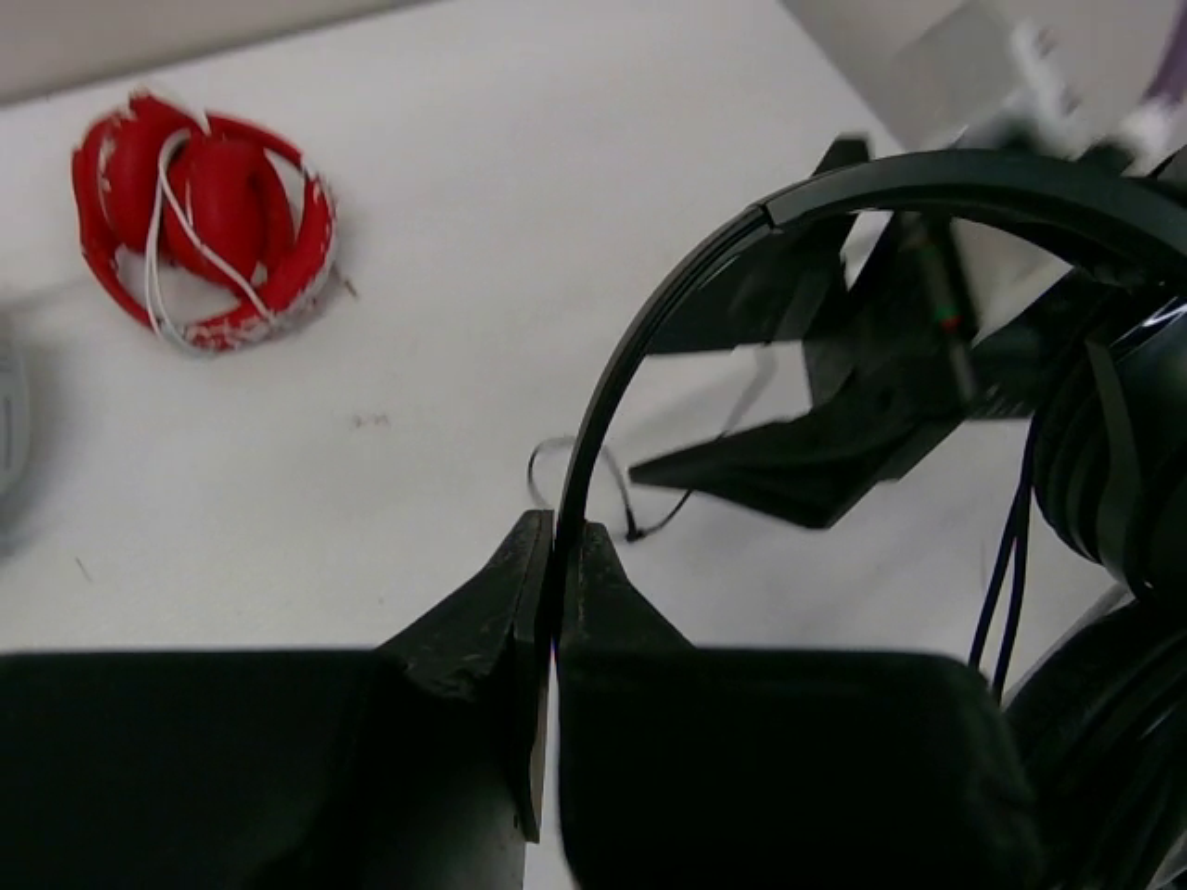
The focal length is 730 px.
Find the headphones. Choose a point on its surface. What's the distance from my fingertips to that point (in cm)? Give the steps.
Where the fingertips would meet: at (563, 533), depth ≈ 14.9 cm
Headphones: at (182, 186), depth ≈ 40.9 cm
Ahead = object depth − fingertip depth = 40.9 − 14.9 = 26.0 cm
Right of the fingertips ≈ -22.7 cm
Down from the fingertips ≈ -16.7 cm
Distance = √(ahead² + right² + down²) = √(26.0² + (-22.7)² + (-16.7)²) = 38.3 cm
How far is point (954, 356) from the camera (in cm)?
20.6
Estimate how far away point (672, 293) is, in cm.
11.9
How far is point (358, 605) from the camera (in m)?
0.425
